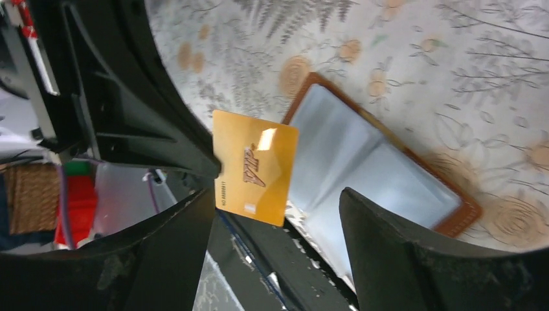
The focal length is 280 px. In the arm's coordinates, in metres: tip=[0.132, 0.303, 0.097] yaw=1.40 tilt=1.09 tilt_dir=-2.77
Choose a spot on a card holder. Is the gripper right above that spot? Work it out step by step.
Card holder: pixel (369, 155)
Where the gripper would land: (361, 181)
Offset right in the image: about 0.012 m
Offset up in the image: about 0.019 m
Image right, in the arm's axes = (cos(yaw), sin(yaw)) = (cos(1.40), sin(1.40)) = (0.170, 0.985)
Image up, in the arm's axes = (-sin(yaw), cos(yaw)) = (-0.985, 0.170)
Move = offset right * image right + offset up * image up = 0.012 * (0.170, 0.985) + 0.019 * (-0.985, 0.170) = (-0.017, 0.015) m
Goal = tip + move = (0.132, 0.303) + (-0.017, 0.015) = (0.115, 0.318) m
Length of the move = sqrt((-0.017)^2 + 0.015^2) = 0.023 m
Lined up (within 0.02 m)? 0.023 >= 0.02, so no
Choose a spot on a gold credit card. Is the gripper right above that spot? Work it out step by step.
Gold credit card: pixel (256, 167)
Where the gripper would land: (361, 181)
Offset right in the image: about -0.034 m
Offset up in the image: about 0.012 m
Image right, in the arm's axes = (cos(yaw), sin(yaw)) = (cos(1.40), sin(1.40)) = (0.170, 0.985)
Image up, in the arm's axes = (-sin(yaw), cos(yaw)) = (-0.985, 0.170)
Move = offset right * image right + offset up * image up = -0.034 * (0.170, 0.985) + 0.012 * (-0.985, 0.170) = (-0.018, -0.031) m
Goal = tip + move = (0.132, 0.303) + (-0.018, -0.031) = (0.114, 0.272) m
Length of the move = sqrt((-0.018)^2 + (-0.031)^2) = 0.036 m
Lined up (within 0.02 m)? 0.036 >= 0.02, so no
